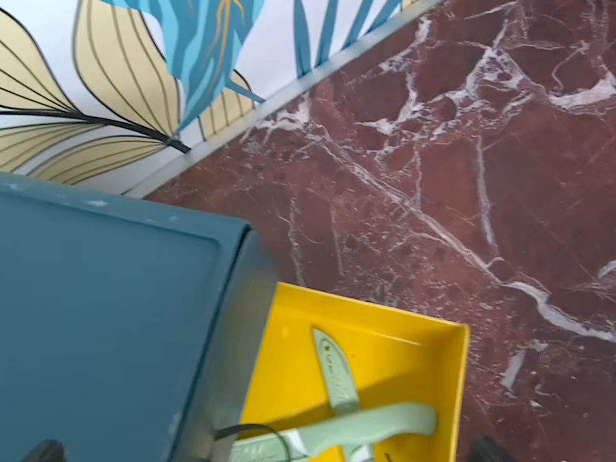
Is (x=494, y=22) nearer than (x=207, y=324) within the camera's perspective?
No

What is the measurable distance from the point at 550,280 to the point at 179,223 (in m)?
0.337

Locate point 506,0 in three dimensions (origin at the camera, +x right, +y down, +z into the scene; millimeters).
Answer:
(229, -254, 519)

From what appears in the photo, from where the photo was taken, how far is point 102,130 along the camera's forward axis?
0.429 meters

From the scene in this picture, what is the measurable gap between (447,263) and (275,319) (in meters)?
0.179

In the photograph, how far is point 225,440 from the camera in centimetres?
21.6

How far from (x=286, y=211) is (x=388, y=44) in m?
0.234

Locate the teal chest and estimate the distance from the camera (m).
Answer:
(24, 335), 0.193 m

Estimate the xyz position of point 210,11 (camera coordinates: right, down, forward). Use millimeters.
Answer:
(-99, -204, 407)

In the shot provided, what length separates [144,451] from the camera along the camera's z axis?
0.552 feet

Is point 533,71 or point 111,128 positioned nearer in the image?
point 111,128

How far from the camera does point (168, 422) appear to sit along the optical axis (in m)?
0.172

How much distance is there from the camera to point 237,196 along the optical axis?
0.466 metres

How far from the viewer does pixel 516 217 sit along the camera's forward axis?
421 mm

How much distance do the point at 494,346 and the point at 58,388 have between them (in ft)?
1.097

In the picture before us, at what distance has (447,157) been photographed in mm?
453

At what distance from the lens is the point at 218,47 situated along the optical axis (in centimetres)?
44.2
